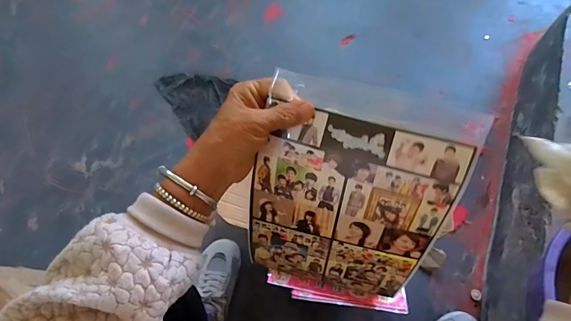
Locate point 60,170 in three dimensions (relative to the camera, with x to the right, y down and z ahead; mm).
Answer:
(-562, 24, 873)

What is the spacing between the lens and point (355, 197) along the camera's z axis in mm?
322

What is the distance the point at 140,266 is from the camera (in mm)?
257

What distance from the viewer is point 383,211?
1.055 feet

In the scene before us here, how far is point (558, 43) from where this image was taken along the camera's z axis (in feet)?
2.669

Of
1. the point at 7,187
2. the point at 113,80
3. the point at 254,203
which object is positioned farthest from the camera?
the point at 113,80

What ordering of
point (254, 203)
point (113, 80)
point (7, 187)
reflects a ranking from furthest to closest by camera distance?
1. point (113, 80)
2. point (7, 187)
3. point (254, 203)

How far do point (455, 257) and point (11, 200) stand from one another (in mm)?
1056

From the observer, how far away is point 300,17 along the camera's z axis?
1069 millimetres

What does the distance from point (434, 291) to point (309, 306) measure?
266mm

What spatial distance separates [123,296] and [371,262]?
246 mm

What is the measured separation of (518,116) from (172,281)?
904 mm

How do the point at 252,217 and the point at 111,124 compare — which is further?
the point at 111,124

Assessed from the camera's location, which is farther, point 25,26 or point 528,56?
point 25,26

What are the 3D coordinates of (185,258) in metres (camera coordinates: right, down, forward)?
(-0.083, 0.082, 0.290)

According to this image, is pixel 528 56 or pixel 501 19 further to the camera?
pixel 501 19

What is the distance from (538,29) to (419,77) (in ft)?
1.319

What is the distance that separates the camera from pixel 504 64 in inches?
38.58

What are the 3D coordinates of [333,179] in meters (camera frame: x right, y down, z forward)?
(0.044, 0.018, 0.319)

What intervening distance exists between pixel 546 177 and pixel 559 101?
55.2 centimetres

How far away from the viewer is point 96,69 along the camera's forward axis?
1018mm

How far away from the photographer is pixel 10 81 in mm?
984

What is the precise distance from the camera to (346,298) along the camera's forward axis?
1.683 ft
